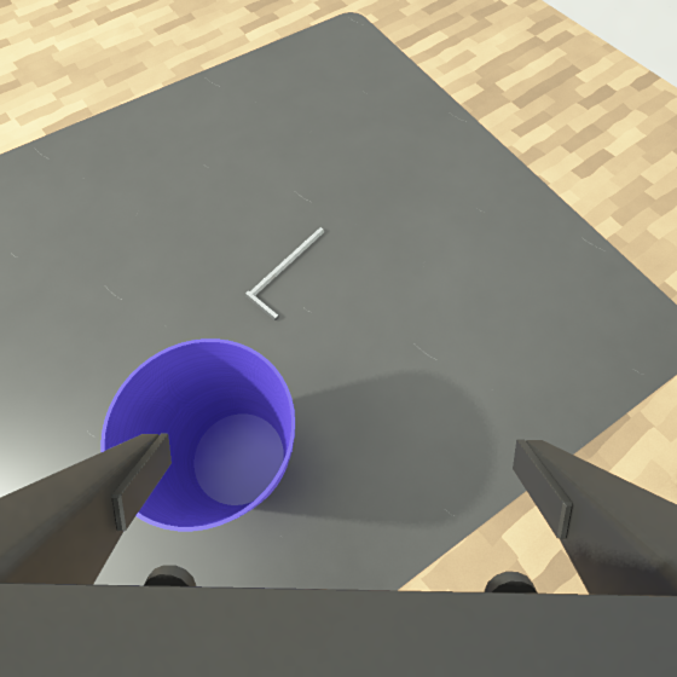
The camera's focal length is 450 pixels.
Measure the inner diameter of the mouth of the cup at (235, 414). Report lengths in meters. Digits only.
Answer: 0.08
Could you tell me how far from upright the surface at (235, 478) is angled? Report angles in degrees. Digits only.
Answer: 90
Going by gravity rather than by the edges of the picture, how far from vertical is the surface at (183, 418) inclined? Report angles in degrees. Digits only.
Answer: 10
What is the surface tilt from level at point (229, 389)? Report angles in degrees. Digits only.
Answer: 81
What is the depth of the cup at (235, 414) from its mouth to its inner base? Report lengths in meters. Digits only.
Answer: 0.08
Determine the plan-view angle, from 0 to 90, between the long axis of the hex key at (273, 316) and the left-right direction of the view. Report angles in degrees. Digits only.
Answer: 49
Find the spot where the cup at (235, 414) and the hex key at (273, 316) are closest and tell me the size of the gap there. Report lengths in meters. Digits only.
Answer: 0.06
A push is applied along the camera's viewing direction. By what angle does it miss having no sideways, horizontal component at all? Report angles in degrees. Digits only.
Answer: 24
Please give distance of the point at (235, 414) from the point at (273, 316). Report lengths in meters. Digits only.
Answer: 0.07
